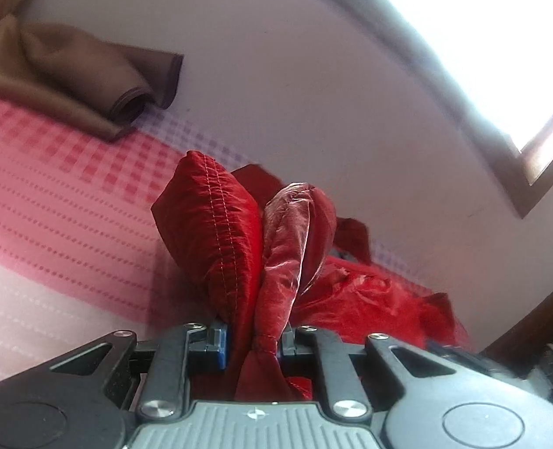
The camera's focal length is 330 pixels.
* **the surface at column 37, row 263 distance from viewpoint:** 19.5 centimetres.
* **depth at the pink checked cover at column 19, row 207:** 21.2 centimetres.
* **the surface at column 58, row 3 camera distance:** 38.0 centimetres.
